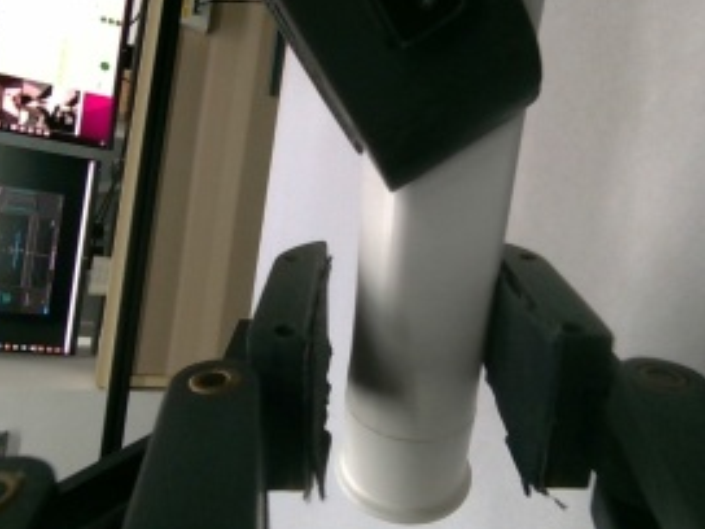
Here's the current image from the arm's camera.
Operator: How much farther away does the surface at x=623, y=237 sit than the surface at x=602, y=340? Tell me briefly.
Robot: 0.2 ft.
Operator: Along the viewing direction, how far away is the surface at x=247, y=193? Answer in a sentence.
Robot: The camera is 5.0 ft from the surface at x=247, y=193.
Operator: The surface at x=117, y=14 is how far from the surface at x=6, y=221? Answer in a sentence.
Robot: I'd say 2.3 ft.
